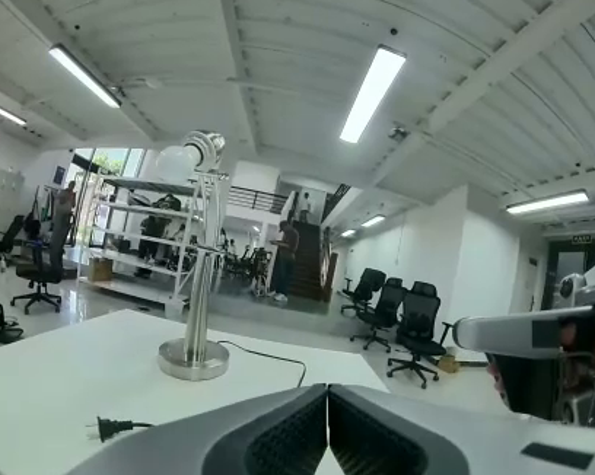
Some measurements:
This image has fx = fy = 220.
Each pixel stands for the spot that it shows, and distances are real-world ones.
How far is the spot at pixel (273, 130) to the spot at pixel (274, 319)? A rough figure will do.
2.9 m
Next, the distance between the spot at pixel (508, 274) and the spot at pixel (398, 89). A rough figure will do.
3.3 m
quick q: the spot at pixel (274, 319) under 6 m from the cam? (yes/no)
yes
